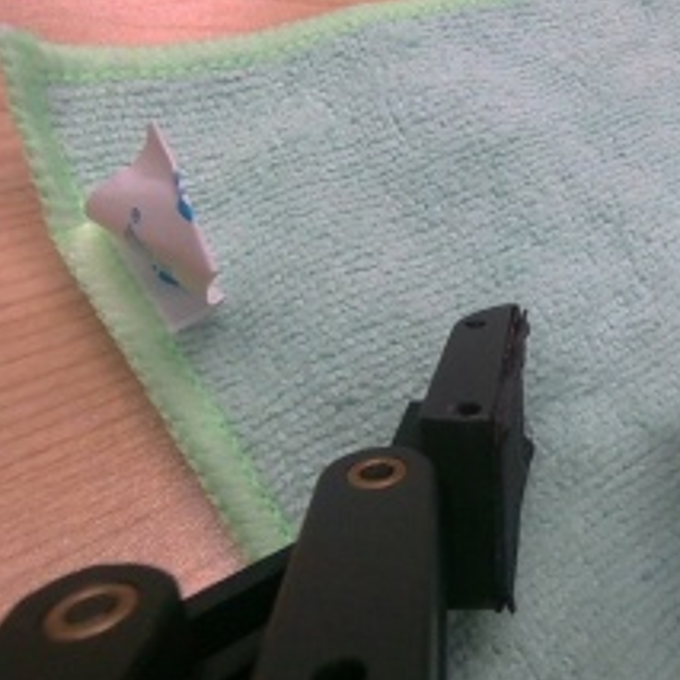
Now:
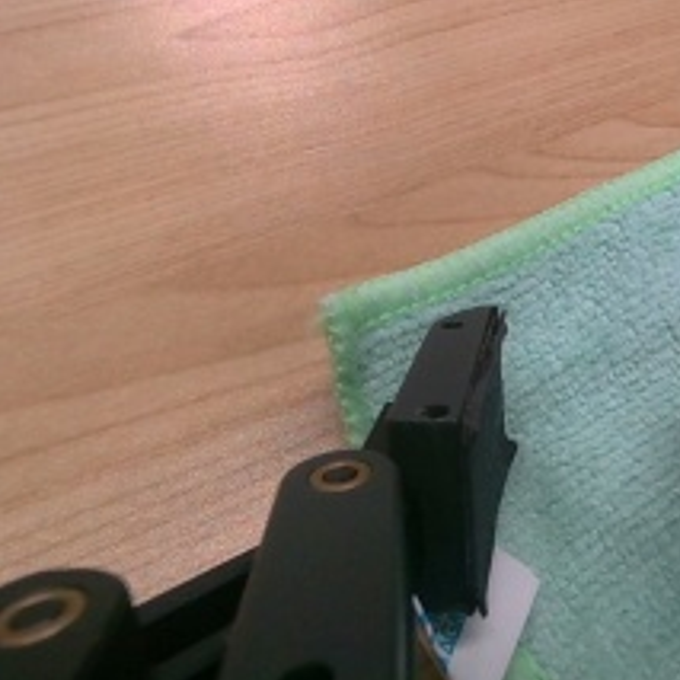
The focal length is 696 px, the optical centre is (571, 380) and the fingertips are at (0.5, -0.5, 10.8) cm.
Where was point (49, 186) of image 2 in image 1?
out of view
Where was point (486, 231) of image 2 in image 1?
[207, 35]
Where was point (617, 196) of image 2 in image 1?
[363, 14]
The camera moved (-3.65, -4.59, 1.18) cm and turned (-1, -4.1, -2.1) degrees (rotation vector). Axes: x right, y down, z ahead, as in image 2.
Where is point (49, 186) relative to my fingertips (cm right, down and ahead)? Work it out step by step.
Match in image 1: out of view, so can't triangulate
Estimated depth: about 11.5 cm
Right of the camera = (x - centre x) * depth / focal length = (49 - 571) * 11.5 / 696 = -8.6 cm
Down from the camera = (y - centre y) * depth / focal length = (186 - 380) * 11.5 / 696 = -3.2 cm
From the fingertips = (right, down, depth) - fingertips = (-8.6, -3.2, 11.5) - (0.5, -0.5, 10.8) = (-9.1, -2.7, 0.7) cm
Between the fingers? no
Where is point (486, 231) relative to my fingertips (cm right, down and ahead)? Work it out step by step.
Match in image 1: (207, 35)
Lens distortion: small
With the camera's turn undone = (207, 35) rotated by (1, 4.1, 2.1) degrees = (278, 20)
Shift in y = 20 - 231 = -211 px
Pixels from centre = 20 - 380 = -360 px
Depth = (focal length * move down - pixels from centre * move ahead) / shift = (696 * (-4.59) - (-360) * 1.18) / (-211) = (-3194.64 - (-424.8)) / (-211) = -2769.84 / (-211) = 13.1 cm
Right of the camera = (x - centre x) * depth / focal length = (486 - 571) * 13.1 / 696 = -1.6 cm
Down from the camera = (y - centre y) * depth / focal length = (231 - 380) * 13.1 / 696 = -2.8 cm
From the fingertips = (right, down, depth) - fingertips = (-1.6, -2.8, 13.1) - (0.5, -0.5, 10.8) = (-2.1, -2.3, 2.3) cm
Between the fingers? no
